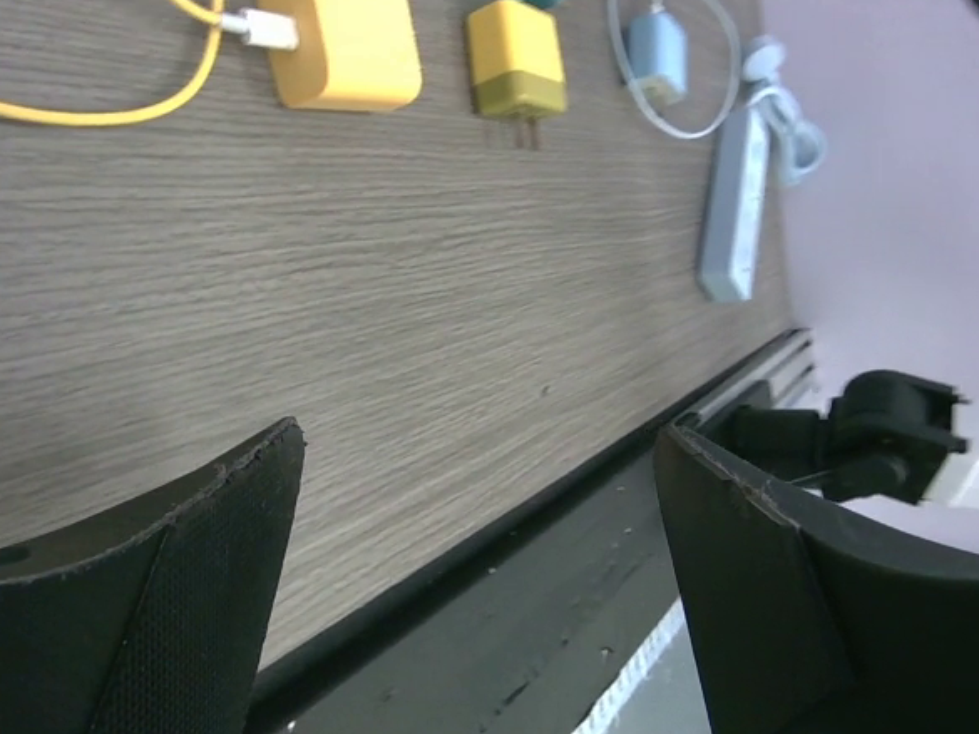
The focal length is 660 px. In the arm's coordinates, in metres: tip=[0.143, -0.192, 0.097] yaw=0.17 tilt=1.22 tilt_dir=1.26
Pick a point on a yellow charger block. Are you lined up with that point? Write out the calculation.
Yellow charger block: at (514, 44)
Going straight down, the gripper lands at: (261, 434)
Offset right in the picture ~ 0.095 m
Offset up in the picture ~ 0.164 m
Picture right, in the arm's axes = (cos(yaw), sin(yaw)) = (cos(0.17), sin(0.17)) = (0.986, 0.169)
Picture up, in the arm's axes = (-sin(yaw), cos(yaw)) = (-0.169, 0.986)
Move = offset right * picture right + offset up * picture up = 0.095 * (0.986, 0.169) + 0.164 * (-0.169, 0.986) = (0.066, 0.178) m
New position = tip + move = (0.143, -0.192) + (0.066, 0.178) = (0.209, -0.014) m
Distance to move = sqrt(0.066**2 + 0.178**2) = 0.190 m
Lined up (within 0.02 m)? 0.190 >= 0.02, so no
